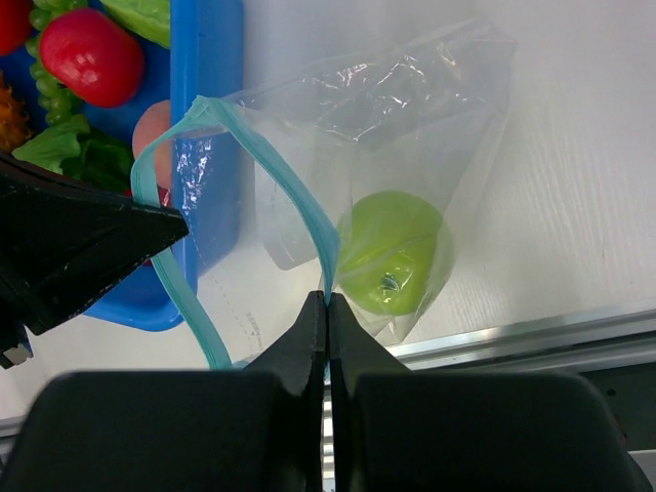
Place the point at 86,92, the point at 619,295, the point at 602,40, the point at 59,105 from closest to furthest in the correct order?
the point at 602,40 < the point at 619,295 < the point at 86,92 < the point at 59,105

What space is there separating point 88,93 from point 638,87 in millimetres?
440

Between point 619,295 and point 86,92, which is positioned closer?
point 619,295

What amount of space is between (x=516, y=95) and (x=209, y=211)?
0.260 m

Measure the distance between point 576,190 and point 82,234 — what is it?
33.4 cm

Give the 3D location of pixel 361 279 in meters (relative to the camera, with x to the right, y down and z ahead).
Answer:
(0.018, 0.018, 0.252)

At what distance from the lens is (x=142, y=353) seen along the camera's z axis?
0.473m

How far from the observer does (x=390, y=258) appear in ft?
0.823

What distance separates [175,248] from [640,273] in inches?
13.88

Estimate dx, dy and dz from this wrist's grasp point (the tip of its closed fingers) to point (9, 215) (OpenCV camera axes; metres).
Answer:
(-0.128, -0.033, 0.010)

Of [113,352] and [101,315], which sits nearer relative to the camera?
[101,315]

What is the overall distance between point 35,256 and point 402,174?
0.858 feet

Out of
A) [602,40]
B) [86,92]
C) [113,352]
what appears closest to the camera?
[602,40]

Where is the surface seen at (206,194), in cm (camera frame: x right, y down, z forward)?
(-10.1, -4.5, 32.1)

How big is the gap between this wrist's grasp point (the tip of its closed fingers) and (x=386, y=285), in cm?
10.9

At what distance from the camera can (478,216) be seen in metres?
0.335

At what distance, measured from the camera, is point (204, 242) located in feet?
1.098

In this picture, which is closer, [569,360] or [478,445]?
[478,445]

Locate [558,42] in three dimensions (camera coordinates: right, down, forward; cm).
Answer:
(16.8, -15.5, 29.5)

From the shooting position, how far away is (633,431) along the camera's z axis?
32.5 centimetres

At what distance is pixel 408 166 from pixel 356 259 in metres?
0.127

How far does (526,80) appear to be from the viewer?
30.5cm

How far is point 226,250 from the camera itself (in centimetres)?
38.6

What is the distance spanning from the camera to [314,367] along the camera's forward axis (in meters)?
0.081

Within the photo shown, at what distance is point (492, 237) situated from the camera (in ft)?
1.100

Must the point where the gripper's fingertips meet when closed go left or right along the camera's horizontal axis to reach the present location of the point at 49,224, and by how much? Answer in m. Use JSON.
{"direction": "left", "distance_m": 0.120}

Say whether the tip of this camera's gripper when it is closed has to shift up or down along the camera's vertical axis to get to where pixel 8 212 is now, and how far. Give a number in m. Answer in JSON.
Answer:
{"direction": "up", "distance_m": 0.034}
